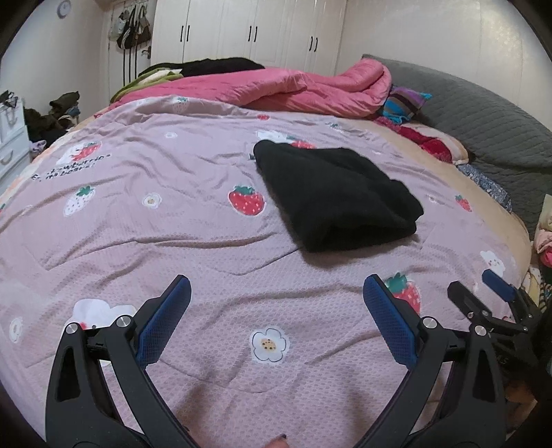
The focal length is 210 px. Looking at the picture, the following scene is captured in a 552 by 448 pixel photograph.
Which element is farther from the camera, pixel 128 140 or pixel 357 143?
pixel 357 143

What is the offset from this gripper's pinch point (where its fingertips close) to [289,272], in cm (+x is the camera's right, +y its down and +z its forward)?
(1.5, 2.1, 9.0)

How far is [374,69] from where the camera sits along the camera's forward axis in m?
1.169

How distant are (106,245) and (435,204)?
0.613m

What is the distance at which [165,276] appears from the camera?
0.612 feet

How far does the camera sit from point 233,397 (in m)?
0.109

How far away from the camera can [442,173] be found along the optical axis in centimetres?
62.2

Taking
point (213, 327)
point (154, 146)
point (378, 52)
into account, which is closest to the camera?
point (213, 327)

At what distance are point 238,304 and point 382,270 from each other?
0.551ft

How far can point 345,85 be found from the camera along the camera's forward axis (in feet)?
3.735

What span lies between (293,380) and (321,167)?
10.31 inches

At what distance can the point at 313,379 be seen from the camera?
129 millimetres

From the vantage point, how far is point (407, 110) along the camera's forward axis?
42.05 inches

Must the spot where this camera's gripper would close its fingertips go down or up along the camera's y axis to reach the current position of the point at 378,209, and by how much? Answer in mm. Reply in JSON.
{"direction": "up", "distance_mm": 47}

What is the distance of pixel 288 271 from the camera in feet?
0.725

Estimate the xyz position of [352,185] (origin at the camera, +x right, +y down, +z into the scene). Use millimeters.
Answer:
(97, -43, 254)

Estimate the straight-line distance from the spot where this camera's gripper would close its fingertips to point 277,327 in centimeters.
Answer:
6.5

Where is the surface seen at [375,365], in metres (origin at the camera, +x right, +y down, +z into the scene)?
(0.085, 0.125, 0.136)

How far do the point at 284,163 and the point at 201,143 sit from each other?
245mm

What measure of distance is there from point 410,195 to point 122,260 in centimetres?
38.0

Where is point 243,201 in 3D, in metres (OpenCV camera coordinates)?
(-0.048, -0.027, 0.311)

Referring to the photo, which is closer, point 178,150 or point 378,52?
point 178,150

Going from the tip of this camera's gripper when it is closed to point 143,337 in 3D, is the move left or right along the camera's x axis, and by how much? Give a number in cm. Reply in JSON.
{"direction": "left", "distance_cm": 4.8}

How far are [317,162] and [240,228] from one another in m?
0.157

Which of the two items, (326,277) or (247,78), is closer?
(326,277)

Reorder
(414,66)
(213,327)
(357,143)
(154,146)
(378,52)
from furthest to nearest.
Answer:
(378,52), (414,66), (357,143), (154,146), (213,327)

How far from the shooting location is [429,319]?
0.062 meters
